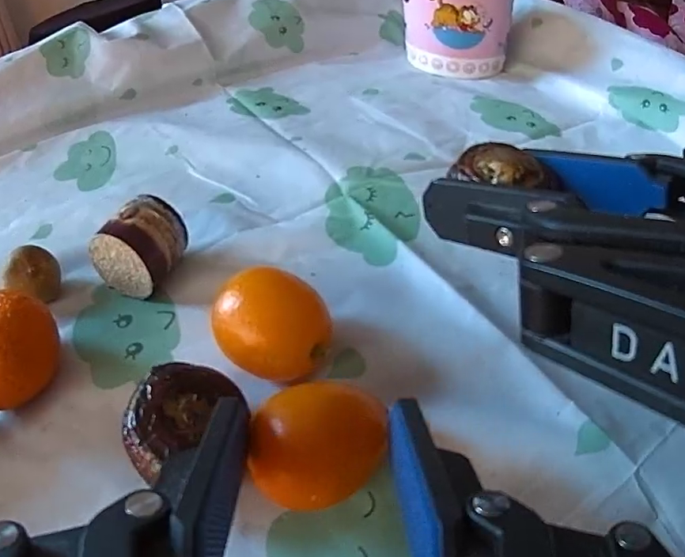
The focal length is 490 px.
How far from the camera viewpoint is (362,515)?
0.125m

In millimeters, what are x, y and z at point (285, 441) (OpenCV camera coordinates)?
(-13, 37, 105)

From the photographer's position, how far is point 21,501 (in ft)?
0.392

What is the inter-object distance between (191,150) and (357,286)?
14.6 cm

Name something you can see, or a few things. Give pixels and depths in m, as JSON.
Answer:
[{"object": "small kiwi-like fruit", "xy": [33, 272], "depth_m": 0.173}, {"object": "smooth orange citrus fruit", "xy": [318, 446], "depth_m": 0.105}]

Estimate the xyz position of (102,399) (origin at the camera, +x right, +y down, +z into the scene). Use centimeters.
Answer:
(-8.4, 4.2, 15.1)

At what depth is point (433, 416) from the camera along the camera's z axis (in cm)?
14.6

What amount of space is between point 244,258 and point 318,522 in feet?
0.377

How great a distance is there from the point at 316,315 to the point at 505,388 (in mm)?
67

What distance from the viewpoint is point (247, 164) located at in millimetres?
254

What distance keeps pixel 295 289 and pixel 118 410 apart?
0.244 feet

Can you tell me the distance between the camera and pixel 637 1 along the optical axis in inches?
79.55

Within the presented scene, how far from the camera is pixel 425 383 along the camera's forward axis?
15.5 centimetres

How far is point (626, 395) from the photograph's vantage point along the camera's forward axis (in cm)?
6.5

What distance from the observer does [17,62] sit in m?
0.296

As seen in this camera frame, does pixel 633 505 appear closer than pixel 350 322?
Yes

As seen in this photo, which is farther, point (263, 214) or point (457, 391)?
point (263, 214)

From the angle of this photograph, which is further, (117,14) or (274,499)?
(117,14)
